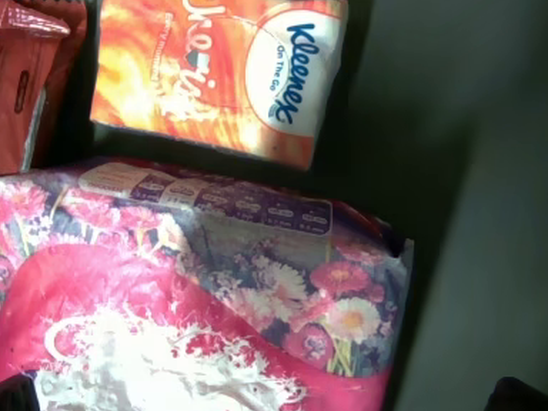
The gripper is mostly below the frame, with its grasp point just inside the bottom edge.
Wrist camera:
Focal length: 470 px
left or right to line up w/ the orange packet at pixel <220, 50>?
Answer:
left
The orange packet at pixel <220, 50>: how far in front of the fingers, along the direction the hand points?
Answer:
0.078 m
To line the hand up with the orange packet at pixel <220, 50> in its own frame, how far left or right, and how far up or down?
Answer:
left by 0.011 m / up by 0.062 m
